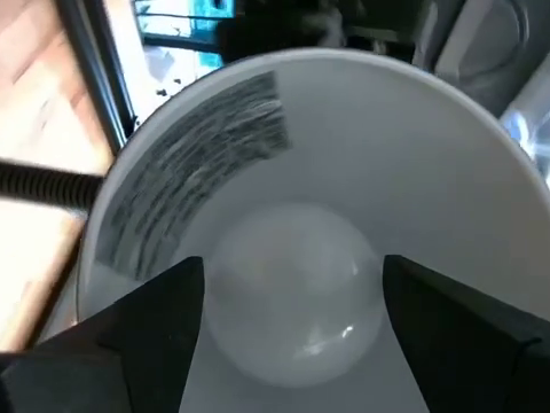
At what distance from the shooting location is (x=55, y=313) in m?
0.467

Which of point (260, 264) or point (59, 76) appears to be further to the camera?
point (59, 76)

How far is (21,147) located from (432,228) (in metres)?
0.413

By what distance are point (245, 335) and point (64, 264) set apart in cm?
44.5

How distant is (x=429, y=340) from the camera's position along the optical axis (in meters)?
0.083

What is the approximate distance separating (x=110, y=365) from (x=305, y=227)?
9.9 cm

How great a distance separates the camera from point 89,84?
19.37 inches

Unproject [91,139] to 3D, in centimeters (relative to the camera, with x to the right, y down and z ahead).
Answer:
(-26.3, -9.6, 52.1)

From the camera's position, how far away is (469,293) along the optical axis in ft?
0.262

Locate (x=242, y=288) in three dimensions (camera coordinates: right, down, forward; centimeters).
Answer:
(-1.2, 3.1, 14.1)

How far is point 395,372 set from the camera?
0.135m

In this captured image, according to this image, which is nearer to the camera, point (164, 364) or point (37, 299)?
point (164, 364)

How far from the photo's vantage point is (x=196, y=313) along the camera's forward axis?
96 millimetres

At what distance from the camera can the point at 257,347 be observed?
0.141 metres

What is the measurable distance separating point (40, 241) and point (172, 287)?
0.437m

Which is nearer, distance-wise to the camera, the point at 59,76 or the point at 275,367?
the point at 275,367

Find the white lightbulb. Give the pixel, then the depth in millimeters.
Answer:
[282,291], 141 millimeters

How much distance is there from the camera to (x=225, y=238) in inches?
5.51
